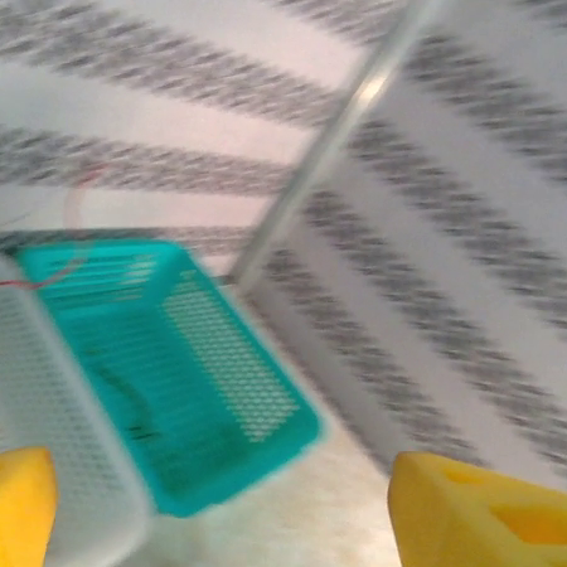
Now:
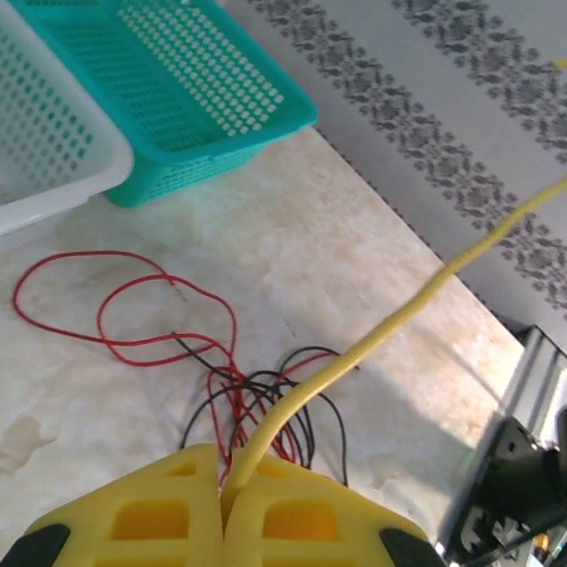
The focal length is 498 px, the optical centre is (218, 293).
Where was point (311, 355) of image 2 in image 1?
out of view
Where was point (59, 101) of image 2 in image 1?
[95, 449]
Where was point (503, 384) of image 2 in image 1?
out of view
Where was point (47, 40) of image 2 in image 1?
[93, 391]
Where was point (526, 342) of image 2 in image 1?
out of view
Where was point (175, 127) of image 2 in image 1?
[196, 421]
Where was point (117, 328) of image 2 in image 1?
out of view
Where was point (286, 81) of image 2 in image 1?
[297, 395]
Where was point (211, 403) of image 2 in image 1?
out of view
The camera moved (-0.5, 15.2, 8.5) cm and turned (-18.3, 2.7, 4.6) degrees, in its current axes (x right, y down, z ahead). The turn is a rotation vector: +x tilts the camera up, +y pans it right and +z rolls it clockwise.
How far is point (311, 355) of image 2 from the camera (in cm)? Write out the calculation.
Same point in image 1: out of view, so can't triangulate
Estimated depth ≈ 48.3 cm
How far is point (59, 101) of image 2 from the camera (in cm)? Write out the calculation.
Same point in image 1: (95, 449)
Lens distortion: small
Without the rotation = (95, 449) rotated by (18.3, -2.7, -4.6) degrees = (83, 296)
Shift in y = 296 - 101 = 195 px
Pixels from centre = 296 - 293 = 3 px
Depth = (focal length × move down - pixels from centre × move ahead) / shift = (498 × 15.2 - 3 × 8.5) / 195 = (7569.6 - 25.5) / 195 = 7544.1 / 195 = 38.7 cm
